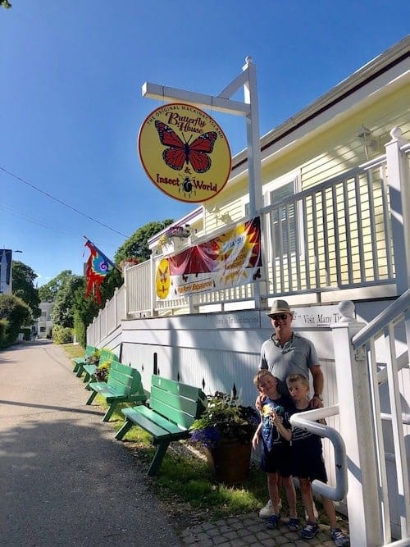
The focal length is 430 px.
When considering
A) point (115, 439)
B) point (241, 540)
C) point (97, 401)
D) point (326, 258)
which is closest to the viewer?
point (241, 540)

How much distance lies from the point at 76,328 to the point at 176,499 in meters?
26.0

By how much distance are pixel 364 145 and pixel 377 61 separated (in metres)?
1.12

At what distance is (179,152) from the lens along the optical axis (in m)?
5.79

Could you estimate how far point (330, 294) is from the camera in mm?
5145

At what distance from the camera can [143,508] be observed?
393 centimetres

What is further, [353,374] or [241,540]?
[241,540]

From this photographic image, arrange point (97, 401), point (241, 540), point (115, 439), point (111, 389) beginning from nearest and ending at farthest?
point (241, 540) → point (115, 439) → point (111, 389) → point (97, 401)

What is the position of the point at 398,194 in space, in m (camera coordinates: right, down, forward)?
(1.49, -0.60, 3.30)

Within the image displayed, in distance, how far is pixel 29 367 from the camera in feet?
53.0

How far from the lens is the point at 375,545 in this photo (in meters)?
2.13

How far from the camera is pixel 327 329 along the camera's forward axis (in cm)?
394

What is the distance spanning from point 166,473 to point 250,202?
11.5 ft

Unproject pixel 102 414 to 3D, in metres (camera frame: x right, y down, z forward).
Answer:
(-1.87, 2.57, 7.84)

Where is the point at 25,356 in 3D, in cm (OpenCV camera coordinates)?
(-925, 427, 2225)

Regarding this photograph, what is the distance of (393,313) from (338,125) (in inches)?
210

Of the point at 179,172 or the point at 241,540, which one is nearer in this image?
the point at 241,540

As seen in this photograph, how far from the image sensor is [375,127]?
6109mm

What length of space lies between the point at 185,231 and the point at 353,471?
8038 millimetres

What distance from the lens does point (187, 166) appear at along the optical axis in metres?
5.85

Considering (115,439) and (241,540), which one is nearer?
(241,540)

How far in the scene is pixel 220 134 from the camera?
6.17m

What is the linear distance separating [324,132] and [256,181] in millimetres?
1859
